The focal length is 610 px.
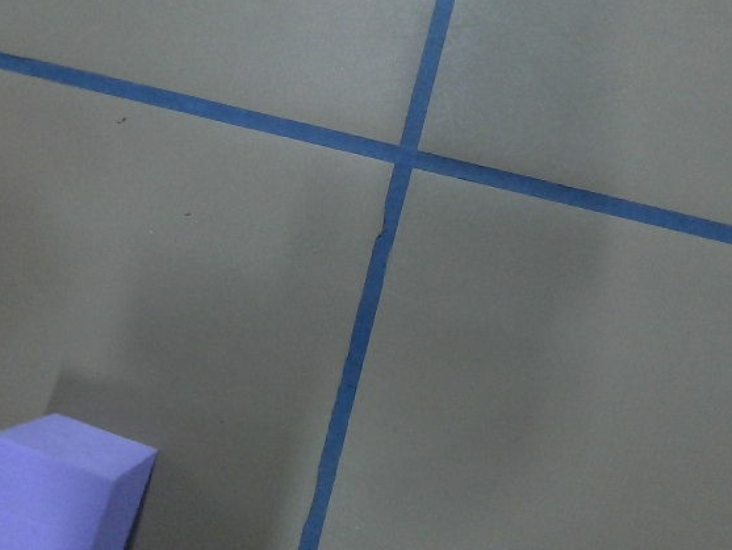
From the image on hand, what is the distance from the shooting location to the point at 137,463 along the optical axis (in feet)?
0.971

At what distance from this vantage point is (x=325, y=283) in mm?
331

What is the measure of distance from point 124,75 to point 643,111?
11.35 inches

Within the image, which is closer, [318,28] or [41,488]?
[41,488]

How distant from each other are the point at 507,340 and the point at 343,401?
9.5 cm

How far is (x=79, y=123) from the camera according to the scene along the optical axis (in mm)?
336

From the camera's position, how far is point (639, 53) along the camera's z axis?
13.29 inches

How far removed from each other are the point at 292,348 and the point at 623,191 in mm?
199

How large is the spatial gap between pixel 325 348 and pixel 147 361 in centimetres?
9.7

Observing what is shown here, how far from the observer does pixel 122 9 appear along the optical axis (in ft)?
1.115

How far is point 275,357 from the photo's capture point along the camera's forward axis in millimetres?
328

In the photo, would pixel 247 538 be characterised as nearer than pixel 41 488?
No

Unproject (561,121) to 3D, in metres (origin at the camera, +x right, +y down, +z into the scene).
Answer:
(0.108, -0.084, 0.336)

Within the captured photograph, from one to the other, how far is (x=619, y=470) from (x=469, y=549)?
9.0 centimetres

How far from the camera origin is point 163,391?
0.327 meters

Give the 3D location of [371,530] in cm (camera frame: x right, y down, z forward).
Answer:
(0.3, 13.6, 32.3)

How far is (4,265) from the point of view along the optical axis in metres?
0.331

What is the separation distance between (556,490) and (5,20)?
40.0 cm

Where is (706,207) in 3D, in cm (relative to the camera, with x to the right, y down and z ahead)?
(18.5, -3.7, 33.3)

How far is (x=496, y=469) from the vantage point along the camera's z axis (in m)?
0.325

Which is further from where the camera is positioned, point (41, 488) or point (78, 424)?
point (78, 424)
